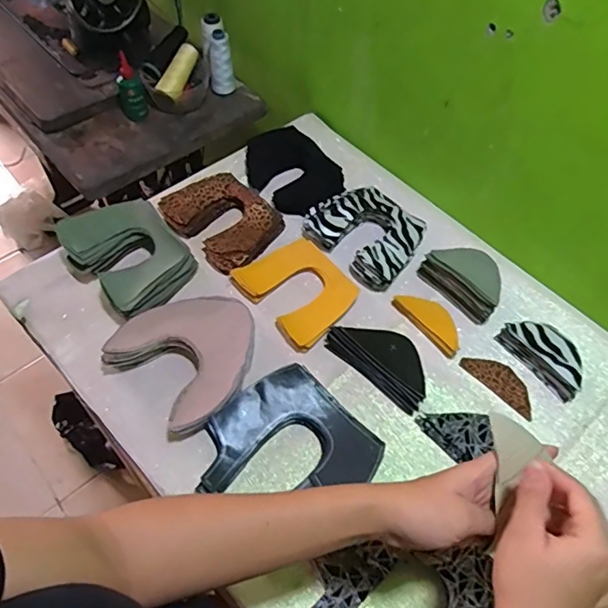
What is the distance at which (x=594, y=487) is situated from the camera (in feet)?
2.041

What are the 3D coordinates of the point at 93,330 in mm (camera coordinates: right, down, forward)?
(-290, 36, 710)

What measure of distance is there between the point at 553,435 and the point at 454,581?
0.754 ft

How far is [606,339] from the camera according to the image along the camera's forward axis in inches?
28.62

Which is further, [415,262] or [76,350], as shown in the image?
[415,262]

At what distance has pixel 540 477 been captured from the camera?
35.0cm

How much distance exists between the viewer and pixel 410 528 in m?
0.376

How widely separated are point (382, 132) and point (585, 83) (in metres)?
0.336

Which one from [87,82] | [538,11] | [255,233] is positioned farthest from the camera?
[87,82]

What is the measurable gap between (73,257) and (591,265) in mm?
712

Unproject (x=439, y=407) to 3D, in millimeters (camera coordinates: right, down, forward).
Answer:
(173, 132, 661)

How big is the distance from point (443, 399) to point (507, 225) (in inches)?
11.62

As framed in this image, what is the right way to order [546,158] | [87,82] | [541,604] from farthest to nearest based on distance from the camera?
[87,82] > [546,158] > [541,604]

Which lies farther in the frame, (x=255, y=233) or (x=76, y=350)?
(x=255, y=233)

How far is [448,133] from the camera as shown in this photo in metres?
0.748

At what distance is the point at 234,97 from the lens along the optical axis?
100.7 cm

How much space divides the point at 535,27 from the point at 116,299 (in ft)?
1.965

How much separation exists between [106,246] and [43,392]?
926 millimetres

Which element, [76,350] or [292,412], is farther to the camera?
[76,350]

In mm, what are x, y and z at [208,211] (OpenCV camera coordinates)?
(-151, -147, 818)

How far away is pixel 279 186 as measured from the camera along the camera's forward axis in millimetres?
863

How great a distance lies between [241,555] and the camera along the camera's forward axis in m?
0.373

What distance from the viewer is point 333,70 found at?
897mm
